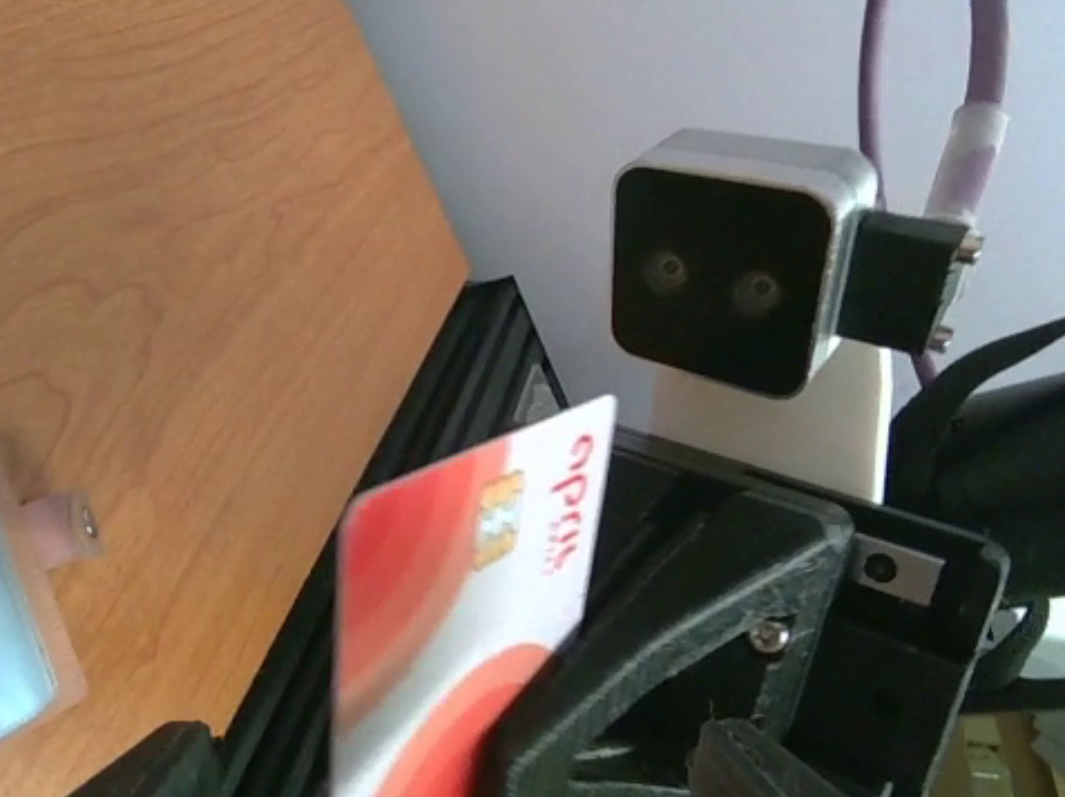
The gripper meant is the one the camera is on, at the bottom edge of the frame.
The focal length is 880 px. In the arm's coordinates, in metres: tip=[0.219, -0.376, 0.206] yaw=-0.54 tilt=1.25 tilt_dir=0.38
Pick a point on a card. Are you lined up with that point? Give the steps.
Card: pixel (463, 559)
Spot straight below the gripper: (377, 778)
Gap right in the picture ≈ -0.003 m
Gap up in the picture ≈ 0.024 m
Picture right, in the arm's axes = (cos(yaw), sin(yaw)) = (cos(-0.54), sin(-0.54)) = (0.858, -0.514)
Picture up, in the arm's axes = (-sin(yaw), cos(yaw)) = (0.514, 0.858)
Move = gap right × picture right + gap up × picture up = -0.003 × (0.858, -0.514) + 0.024 × (0.514, 0.858) = (0.010, 0.022) m
Goal = tip + move = (0.219, -0.376) + (0.010, 0.022) = (0.229, -0.354) m
Distance to move = √(0.010² + 0.022²) = 0.024 m
Lined up (within 0.02 m)? 0.024 ≥ 0.02, so no
